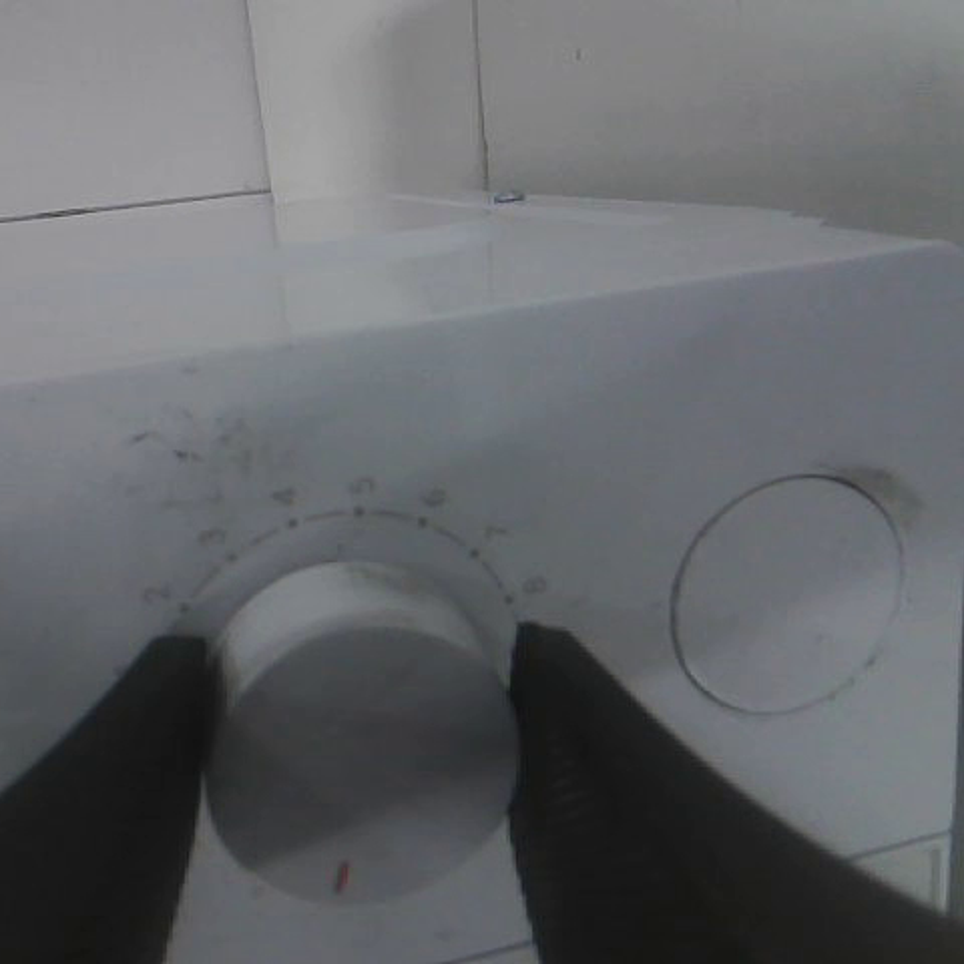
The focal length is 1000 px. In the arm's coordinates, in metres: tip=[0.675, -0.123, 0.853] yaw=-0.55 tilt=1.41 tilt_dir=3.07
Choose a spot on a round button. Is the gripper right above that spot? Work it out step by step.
Round button: at (786, 591)
Going straight down, the gripper lands at: (354, 705)
Offset right in the picture ≈ -0.008 m, after correcting for the viewing angle (in raw pixels, the point is right of the landing spot)
Offset up in the picture ≈ -0.004 m
Picture right, in the arm's axes = (cos(yaw), sin(yaw)) = (cos(-0.55), sin(-0.55)) = (0.853, -0.523)
Picture up, in the arm's axes = (-sin(yaw), cos(yaw)) = (0.523, 0.853)
Move = offset right × picture right + offset up × picture up = -0.008 × (0.853, -0.523) + (-0.004) × (0.523, 0.853) = (-0.009, 0.001) m
New position = tip + move = (0.675, -0.123) + (-0.009, 0.001) = (0.666, -0.122) m
Distance to move = √((-0.009)² + 0.001²) = 0.009 m
Lined up (within 0.02 m)? 0.009 < 0.02, so yes
